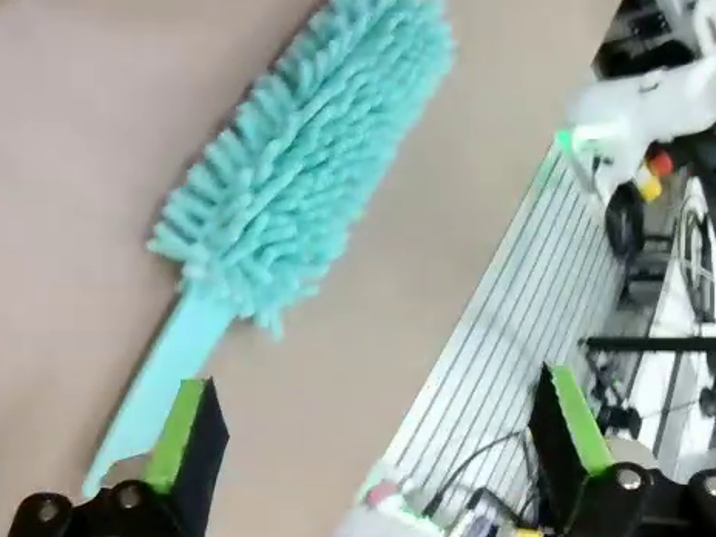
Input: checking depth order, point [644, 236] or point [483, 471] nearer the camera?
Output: point [483, 471]
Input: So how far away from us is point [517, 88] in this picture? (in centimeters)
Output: 57.1 cm
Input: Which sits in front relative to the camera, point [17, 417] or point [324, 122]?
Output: point [17, 417]
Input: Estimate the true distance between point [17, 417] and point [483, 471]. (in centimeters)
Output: 61.2 cm
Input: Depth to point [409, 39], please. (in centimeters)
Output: 40.2 cm
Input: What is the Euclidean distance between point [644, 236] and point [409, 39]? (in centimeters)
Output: 90.4 cm
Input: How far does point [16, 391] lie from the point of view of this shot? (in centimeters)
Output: 26.1 cm
